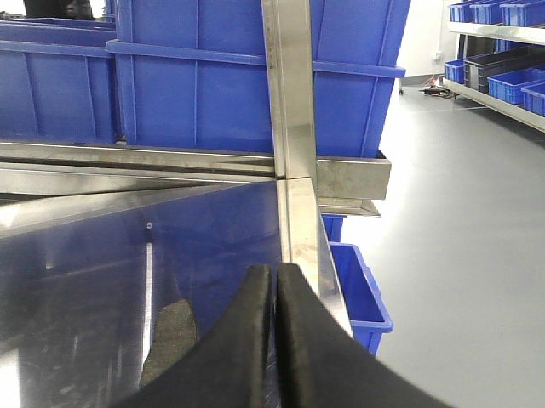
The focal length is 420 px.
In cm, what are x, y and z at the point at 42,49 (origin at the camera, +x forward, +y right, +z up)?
(67.3, -36.7, 22.4)

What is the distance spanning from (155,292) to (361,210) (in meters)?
0.465

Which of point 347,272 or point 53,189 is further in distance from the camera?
point 347,272

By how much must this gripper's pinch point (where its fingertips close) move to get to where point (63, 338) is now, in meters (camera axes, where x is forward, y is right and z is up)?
(0.237, -0.177, -0.096)

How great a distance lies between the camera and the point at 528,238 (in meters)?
2.061

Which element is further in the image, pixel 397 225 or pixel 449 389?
pixel 397 225

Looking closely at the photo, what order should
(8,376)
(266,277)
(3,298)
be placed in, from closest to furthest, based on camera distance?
(266,277)
(8,376)
(3,298)

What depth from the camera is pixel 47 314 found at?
1.277 feet

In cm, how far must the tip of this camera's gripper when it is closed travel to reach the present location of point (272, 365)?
21.5

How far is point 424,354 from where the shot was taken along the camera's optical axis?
4.683 ft

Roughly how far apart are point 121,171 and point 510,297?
1.614 metres

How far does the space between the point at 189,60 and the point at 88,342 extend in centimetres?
46.0

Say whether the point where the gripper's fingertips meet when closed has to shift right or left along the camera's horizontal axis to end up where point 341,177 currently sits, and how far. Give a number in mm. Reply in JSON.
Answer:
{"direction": "right", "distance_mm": 117}

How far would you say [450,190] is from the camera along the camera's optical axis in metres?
2.591

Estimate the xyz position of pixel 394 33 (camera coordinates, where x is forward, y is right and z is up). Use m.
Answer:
(0.682, 0.196, 0.253)

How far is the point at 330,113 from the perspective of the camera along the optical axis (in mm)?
725

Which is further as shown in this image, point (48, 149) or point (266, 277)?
point (48, 149)

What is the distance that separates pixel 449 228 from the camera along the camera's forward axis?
7.190 feet

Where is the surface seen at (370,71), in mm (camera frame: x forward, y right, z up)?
(683, 158, 192)

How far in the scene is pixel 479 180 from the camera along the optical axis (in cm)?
270.7

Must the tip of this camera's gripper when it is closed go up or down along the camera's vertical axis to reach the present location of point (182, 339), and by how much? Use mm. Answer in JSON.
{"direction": "down", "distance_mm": 87}

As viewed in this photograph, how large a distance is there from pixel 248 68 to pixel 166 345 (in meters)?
0.472

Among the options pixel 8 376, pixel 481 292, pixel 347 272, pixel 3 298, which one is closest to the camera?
pixel 8 376

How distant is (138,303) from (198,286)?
0.057 meters

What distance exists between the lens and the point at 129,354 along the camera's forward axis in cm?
33.6

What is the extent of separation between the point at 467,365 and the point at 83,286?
4.391ft

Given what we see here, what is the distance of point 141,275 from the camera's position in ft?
1.433
